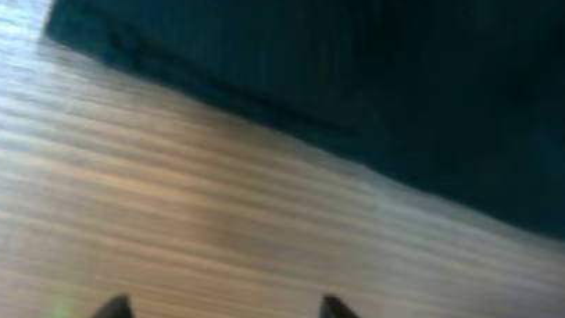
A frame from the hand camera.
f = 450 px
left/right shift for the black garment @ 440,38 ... 4 centimetres to the right
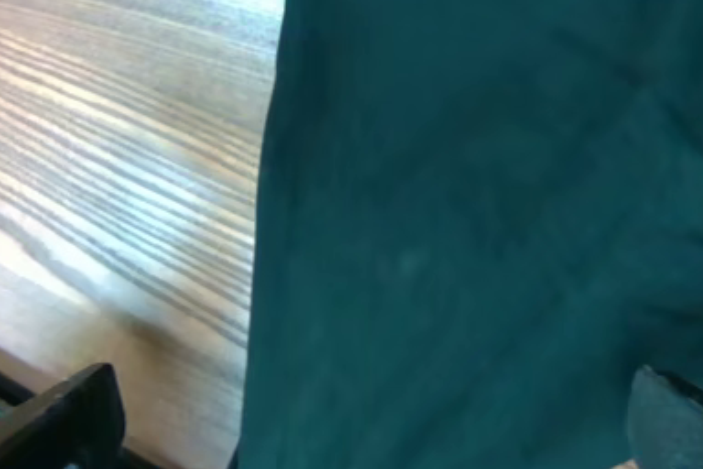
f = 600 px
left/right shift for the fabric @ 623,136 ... 8 centimetres to the right
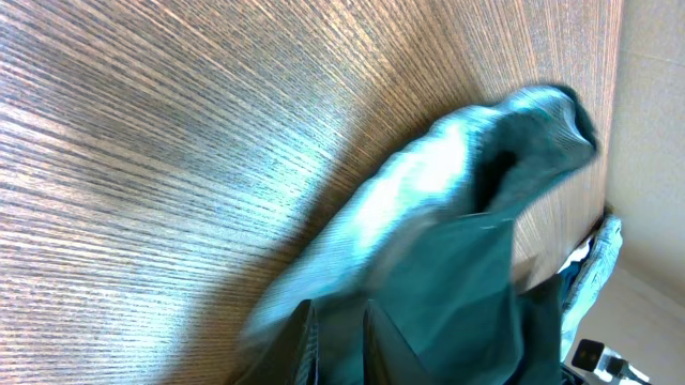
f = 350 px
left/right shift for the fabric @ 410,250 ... 4 centimetres to the right
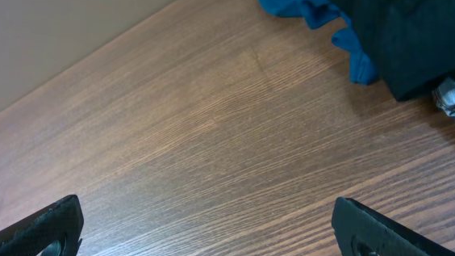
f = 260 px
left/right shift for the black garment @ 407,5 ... 14 centimetres to the right
